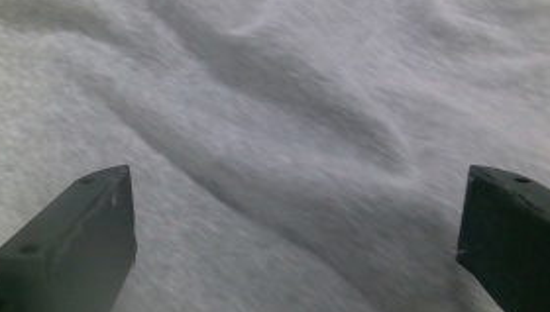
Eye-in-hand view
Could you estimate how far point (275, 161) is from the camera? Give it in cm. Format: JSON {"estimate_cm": 15.8}
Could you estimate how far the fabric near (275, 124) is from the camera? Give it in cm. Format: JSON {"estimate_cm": 16.7}
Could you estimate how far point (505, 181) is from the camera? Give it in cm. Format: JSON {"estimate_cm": 8.9}
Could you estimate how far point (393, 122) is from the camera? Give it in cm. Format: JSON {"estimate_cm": 16.5}
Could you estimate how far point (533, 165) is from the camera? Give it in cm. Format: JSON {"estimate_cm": 15.2}
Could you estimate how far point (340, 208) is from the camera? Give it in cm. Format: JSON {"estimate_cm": 14.7}
